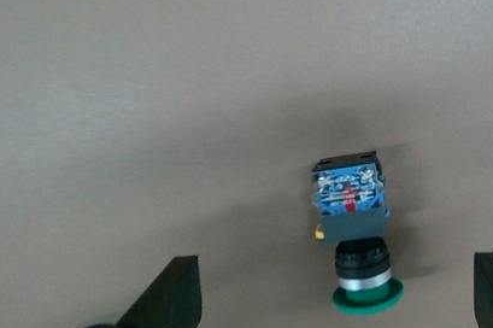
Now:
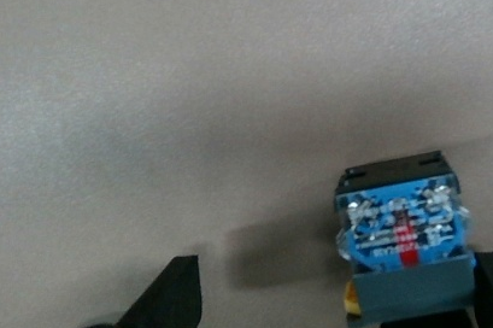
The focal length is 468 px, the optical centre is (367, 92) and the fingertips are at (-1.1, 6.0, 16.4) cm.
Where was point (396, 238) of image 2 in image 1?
[343, 196]
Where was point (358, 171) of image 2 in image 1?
[327, 161]
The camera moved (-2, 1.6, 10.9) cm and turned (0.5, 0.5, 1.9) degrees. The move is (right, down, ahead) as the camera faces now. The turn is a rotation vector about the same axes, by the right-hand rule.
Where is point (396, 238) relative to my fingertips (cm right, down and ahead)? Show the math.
Same point in image 1: (343, 196)
Lens distortion: small
With the camera's turn undone = (343, 196) rotated by (-0.5, -0.5, -1.9) degrees = (342, 201)
Disparity in x = 342 - 396 = -54 px
Pixels from centre = 342 - 367 = -25 px
Depth = (focal length * move right - pixels from centre * move ahead) / disparity = (468 * (-2) - (-25) * 10.9) / (-54) = (-936 - (-272.5)) / (-54) = -663.5 / (-54) = 12.3 cm
Right of the camera = (x - centre x) * depth / focal length = (396 - 367) * 12.3 / 468 = 0.8 cm
Down from the camera = (y - centre y) * depth / focal length = (238 - 92) * 12.3 / 468 = 3.8 cm
From the fingertips = (right, down, depth) - fingertips = (0.8, 3.8, 12.3) - (-1.1, 6.0, 16.4) = (1.9, -2.2, -4.1) cm
If I closed now, would that point be between the fingertips? no
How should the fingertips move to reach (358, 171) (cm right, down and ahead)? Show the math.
Same point in image 1: (327, 161)
Lens distortion: small
With the camera's turn undone = (327, 161) rotated by (-0.5, -0.5, -1.9) degrees = (325, 167)
Disparity in x = 325 - 358 = -33 px
Pixels from centre = 325 - 367 = -42 px
Depth = (focal length * move right - pixels from centre * move ahead) / disparity = (468 * (-2) - (-42) * 10.9) / (-33) = (-936 - (-457.8)) / (-33) = -478.2 / (-33) = 14.5 cm
Right of the camera = (x - centre x) * depth / focal length = (358 - 367) * 14.5 / 468 = -0.3 cm
Down from the camera = (y - centre y) * depth / focal length = (171 - 92) * 14.5 / 468 = 2.4 cm
From the fingertips = (right, down, depth) - fingertips = (-0.3, 2.4, 14.5) - (-1.1, 6.0, 16.4) = (0.8, -3.6, -1.9) cm
If I closed now, would that point be between the fingertips? no
